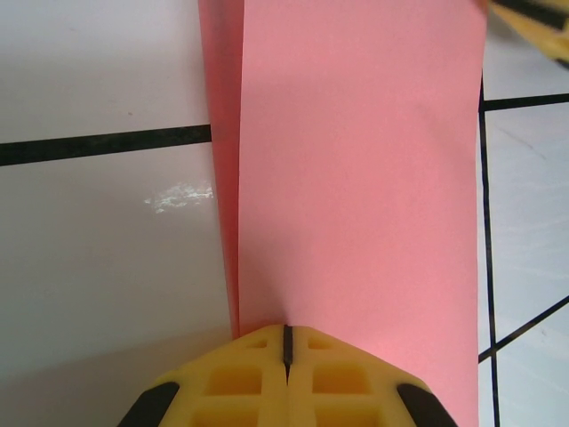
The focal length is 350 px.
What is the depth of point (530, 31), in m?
0.097
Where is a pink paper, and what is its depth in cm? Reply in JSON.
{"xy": [360, 89], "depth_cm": 10.0}
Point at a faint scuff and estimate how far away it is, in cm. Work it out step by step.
Location: (174, 197)
Endpoints: (146, 203), (211, 188)
Apparent size = √((211 - 146)² + (203 - 188)²) = 67 px
Real size ≈ 1.5 cm
Depth = focal length × real size / apparent size = 350 × 1.5 / 67 = 7.8 cm
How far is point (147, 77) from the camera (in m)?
0.075
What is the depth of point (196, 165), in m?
0.081
